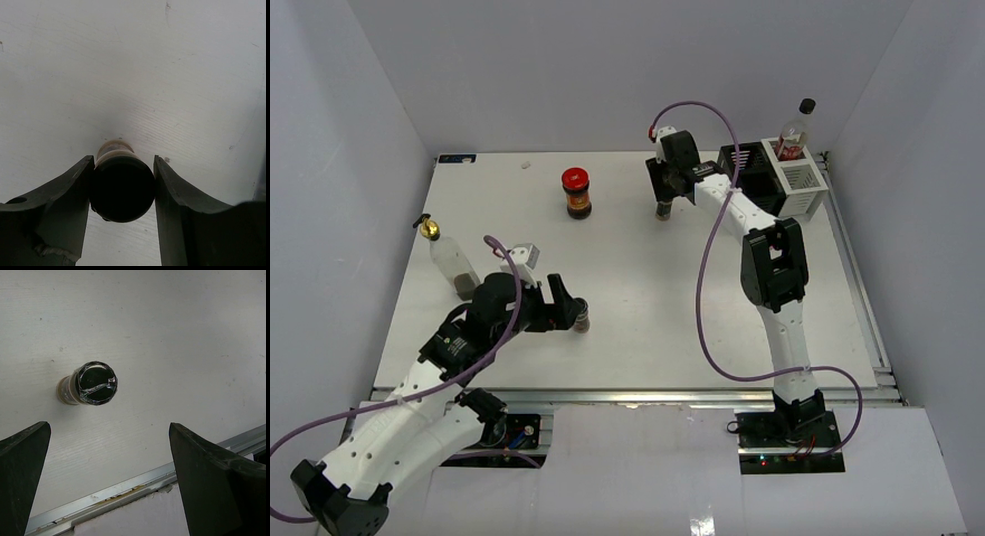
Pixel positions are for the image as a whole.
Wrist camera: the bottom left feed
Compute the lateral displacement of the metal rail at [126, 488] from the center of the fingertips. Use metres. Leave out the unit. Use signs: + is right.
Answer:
+0.021
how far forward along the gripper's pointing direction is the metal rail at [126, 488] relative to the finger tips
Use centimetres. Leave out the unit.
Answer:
3.0
